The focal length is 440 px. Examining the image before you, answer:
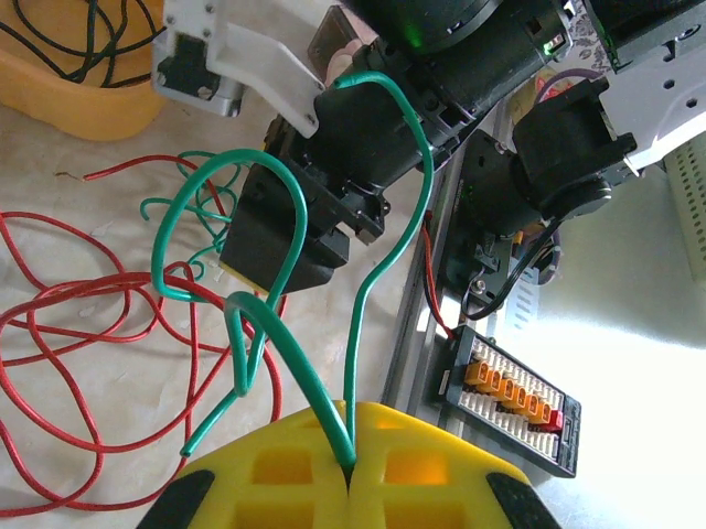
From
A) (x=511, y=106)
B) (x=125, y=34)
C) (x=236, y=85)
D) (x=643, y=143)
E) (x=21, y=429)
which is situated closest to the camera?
(x=236, y=85)

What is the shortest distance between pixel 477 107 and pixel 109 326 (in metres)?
0.23

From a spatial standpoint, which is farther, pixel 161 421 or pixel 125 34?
pixel 125 34

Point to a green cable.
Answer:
(301, 373)

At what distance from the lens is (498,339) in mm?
392

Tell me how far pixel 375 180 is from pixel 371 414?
140 mm

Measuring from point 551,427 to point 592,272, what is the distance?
0.725 feet

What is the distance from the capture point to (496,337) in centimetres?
39.2

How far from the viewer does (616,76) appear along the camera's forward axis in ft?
0.95

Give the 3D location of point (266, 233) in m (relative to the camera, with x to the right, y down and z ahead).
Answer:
(-0.037, -0.016, 0.202)

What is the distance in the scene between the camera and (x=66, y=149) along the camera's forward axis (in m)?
0.28

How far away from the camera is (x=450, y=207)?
1.349 ft

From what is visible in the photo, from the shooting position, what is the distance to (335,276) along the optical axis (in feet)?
1.10

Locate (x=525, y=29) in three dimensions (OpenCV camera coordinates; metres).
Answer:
(0.067, -0.089, 0.160)

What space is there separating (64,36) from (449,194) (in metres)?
0.33

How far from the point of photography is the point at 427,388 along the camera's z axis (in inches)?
13.24

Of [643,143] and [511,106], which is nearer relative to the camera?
[643,143]

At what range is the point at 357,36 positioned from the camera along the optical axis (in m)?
0.36
